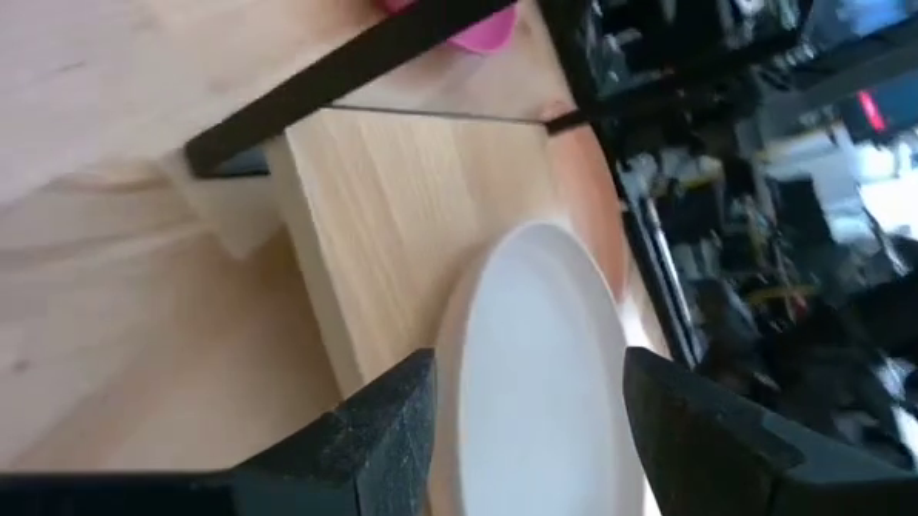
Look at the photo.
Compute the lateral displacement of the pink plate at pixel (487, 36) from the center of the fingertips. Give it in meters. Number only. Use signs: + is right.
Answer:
-0.013
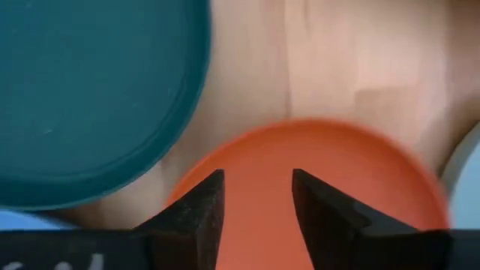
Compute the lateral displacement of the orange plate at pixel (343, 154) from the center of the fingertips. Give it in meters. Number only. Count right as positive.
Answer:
0.064
